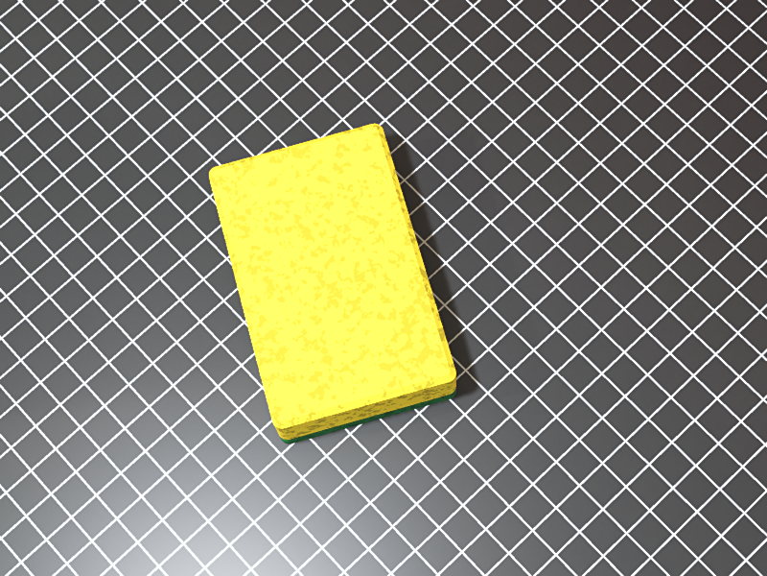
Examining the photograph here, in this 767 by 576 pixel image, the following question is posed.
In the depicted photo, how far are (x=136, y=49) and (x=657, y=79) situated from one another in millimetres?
193

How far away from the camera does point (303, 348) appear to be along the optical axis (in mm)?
511

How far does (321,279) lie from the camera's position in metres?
0.518

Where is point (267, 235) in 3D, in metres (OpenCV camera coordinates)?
(-0.040, -0.018, 0.524)

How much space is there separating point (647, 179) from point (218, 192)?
0.153m

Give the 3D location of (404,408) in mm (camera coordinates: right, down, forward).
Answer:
(7, 41, 525)

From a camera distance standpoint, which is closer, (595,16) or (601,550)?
(601,550)

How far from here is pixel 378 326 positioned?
51.2 centimetres

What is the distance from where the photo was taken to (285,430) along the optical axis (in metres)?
0.508

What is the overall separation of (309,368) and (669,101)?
0.168m

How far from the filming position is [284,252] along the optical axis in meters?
0.521

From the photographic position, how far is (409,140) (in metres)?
0.561

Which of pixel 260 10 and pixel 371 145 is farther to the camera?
pixel 260 10

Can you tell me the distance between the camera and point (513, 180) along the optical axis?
555 mm

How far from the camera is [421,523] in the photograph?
518 millimetres

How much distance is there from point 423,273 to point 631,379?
8.1 cm

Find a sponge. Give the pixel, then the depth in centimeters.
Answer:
[333,284], 51.7 centimeters

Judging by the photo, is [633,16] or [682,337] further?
[633,16]
